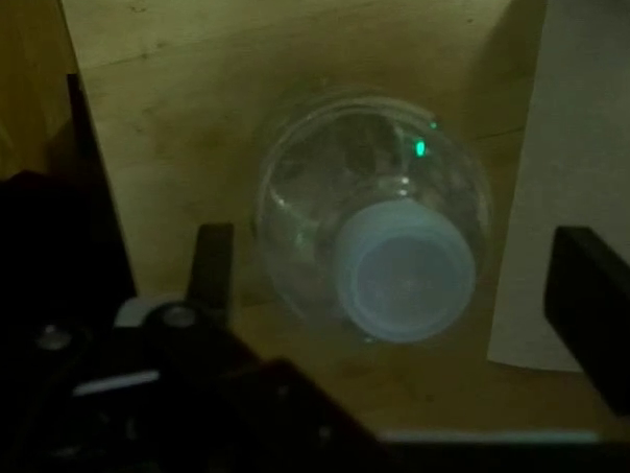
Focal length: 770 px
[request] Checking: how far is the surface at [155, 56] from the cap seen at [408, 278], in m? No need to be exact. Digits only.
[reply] 0.22
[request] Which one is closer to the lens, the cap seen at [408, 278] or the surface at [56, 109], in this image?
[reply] cap seen at [408, 278]
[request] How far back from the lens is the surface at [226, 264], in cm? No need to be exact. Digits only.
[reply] 14
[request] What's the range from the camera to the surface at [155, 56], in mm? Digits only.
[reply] 327
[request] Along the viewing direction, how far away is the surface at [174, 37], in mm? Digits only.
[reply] 326
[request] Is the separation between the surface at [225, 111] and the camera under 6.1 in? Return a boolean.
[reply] False
